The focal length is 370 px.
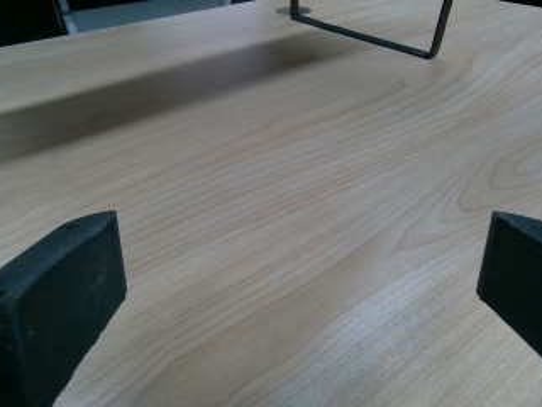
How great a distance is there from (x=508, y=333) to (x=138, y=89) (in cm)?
37.1

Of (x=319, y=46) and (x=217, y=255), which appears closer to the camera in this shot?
(x=217, y=255)

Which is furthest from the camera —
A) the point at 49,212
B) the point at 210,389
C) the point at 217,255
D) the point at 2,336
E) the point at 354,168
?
the point at 354,168

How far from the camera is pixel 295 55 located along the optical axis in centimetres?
45.7

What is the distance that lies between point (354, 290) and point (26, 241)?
7.29 inches

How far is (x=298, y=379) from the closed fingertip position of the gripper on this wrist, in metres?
0.072

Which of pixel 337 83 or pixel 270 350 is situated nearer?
pixel 270 350

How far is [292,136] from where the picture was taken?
0.299m

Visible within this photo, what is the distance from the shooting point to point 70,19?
1539 mm

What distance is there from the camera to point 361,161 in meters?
0.269

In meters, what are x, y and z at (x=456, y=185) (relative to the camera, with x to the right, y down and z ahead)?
(0.123, -0.012, 0.246)

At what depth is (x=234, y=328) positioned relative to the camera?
6.47 inches

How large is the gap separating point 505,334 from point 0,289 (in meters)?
0.184

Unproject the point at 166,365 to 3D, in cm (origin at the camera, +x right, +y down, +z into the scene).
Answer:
(-4.3, 6.7, 15.1)

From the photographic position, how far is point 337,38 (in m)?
0.507

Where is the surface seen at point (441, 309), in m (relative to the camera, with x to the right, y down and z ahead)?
(0.079, 0.049, 0.172)

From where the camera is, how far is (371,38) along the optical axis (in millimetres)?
491

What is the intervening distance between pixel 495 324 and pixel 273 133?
20.4 centimetres

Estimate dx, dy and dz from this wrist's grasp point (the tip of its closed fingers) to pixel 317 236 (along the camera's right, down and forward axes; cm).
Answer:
(1.9, 1.2, 9.7)

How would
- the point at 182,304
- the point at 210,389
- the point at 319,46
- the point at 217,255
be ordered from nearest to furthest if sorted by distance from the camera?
the point at 210,389 < the point at 182,304 < the point at 217,255 < the point at 319,46

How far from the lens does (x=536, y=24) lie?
555 mm

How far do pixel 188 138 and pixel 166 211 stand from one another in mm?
92

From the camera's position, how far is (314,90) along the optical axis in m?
0.370

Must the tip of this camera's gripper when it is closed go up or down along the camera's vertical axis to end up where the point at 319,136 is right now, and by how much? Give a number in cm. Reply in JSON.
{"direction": "up", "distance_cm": 6.1}

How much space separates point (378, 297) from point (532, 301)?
0.339 feet

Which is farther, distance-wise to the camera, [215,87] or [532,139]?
[215,87]

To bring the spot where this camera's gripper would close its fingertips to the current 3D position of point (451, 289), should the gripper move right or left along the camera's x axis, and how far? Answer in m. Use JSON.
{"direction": "right", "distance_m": 0.081}
